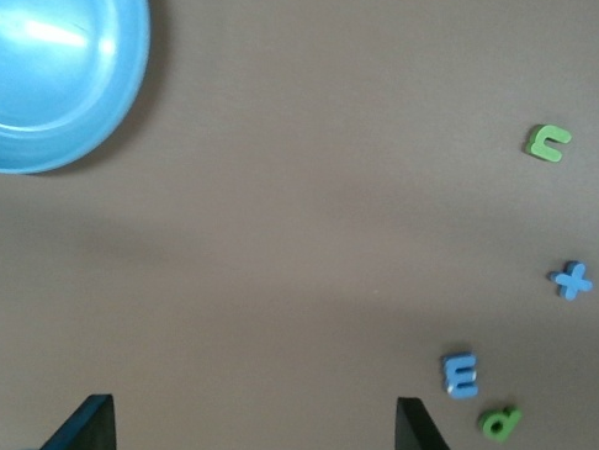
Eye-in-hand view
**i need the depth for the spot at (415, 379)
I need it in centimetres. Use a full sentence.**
The distance between the lens and the spot at (415, 379) is 39.2 centimetres.

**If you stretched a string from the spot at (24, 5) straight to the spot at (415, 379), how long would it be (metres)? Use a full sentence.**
The spot at (24, 5) and the spot at (415, 379) sit about 0.400 metres from each other.

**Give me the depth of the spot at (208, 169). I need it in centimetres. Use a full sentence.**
The spot at (208, 169) lies at roughly 35.2 centimetres from the camera.

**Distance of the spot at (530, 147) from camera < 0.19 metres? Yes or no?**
no

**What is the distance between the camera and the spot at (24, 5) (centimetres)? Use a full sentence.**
The z-distance from the camera to the spot at (24, 5) is 31.9 centimetres.

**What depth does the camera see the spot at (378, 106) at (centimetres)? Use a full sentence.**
The camera is separated from the spot at (378, 106) by 34.7 centimetres.

